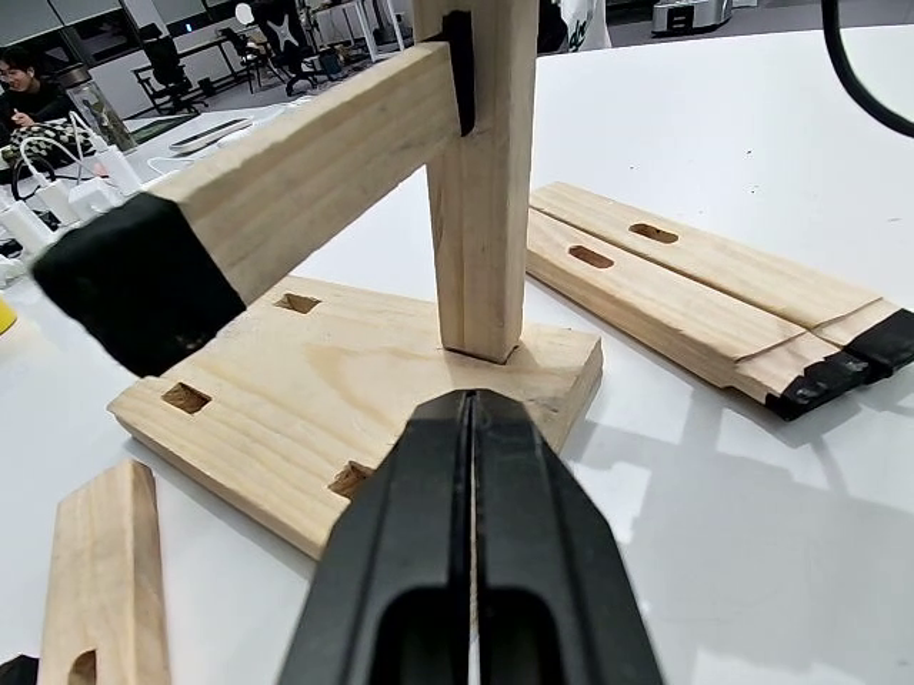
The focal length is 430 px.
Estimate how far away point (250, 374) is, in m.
0.221
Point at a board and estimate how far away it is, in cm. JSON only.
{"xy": [287, 410], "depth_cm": 19.8}
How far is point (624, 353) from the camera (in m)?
0.208
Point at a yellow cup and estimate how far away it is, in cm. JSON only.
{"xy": [7, 317], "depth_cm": 44.0}
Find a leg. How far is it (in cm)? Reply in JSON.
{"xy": [480, 174], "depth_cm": 13.9}
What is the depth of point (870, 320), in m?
0.171
